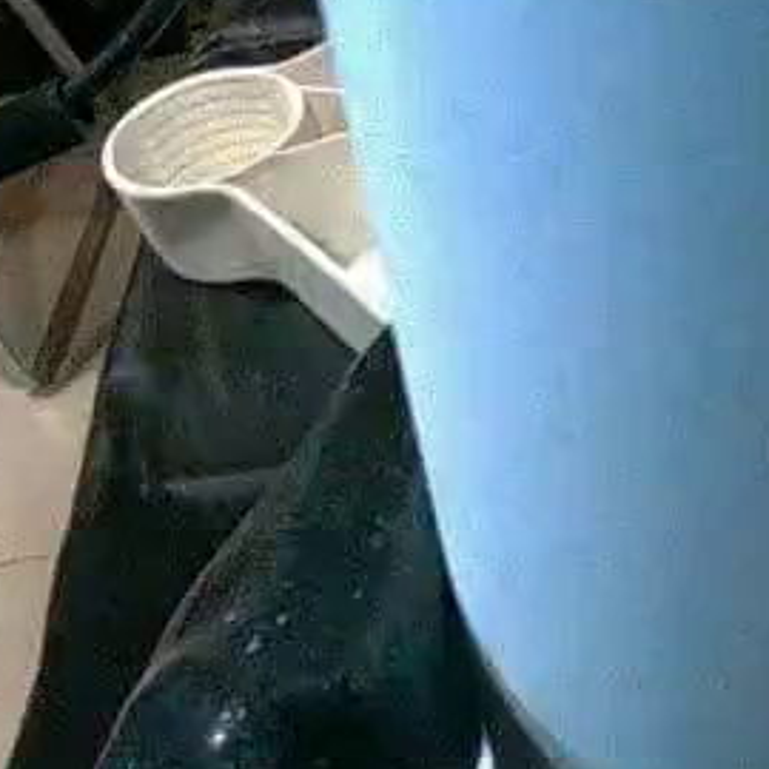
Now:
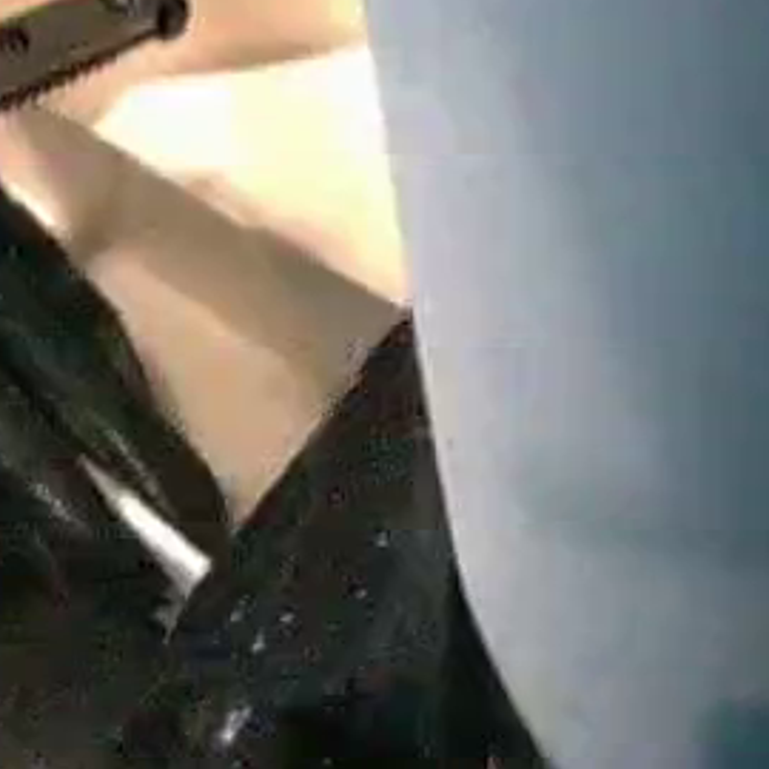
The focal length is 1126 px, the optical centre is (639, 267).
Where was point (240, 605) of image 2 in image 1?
on the gripper
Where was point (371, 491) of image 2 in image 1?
on the gripper
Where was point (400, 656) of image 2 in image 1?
on the gripper
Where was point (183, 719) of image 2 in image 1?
on the gripper
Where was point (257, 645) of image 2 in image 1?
on the gripper
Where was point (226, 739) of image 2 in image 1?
on the gripper
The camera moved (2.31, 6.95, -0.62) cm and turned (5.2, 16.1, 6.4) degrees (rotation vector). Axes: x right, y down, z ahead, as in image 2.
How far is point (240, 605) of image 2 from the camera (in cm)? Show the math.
Match in image 1: it moves with the camera, so can't triangulate
Depth ≈ 6.5 cm
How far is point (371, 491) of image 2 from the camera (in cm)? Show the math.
Match in image 1: it moves with the camera, so can't triangulate
Depth ≈ 7.2 cm
